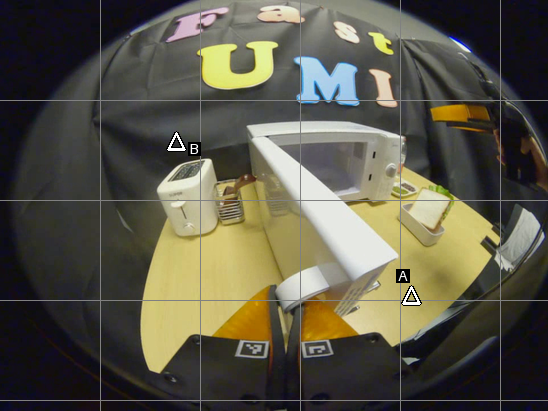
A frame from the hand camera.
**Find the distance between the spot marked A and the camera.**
~258 millimetres

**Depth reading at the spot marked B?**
~639 millimetres

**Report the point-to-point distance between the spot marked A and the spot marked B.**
~951 millimetres

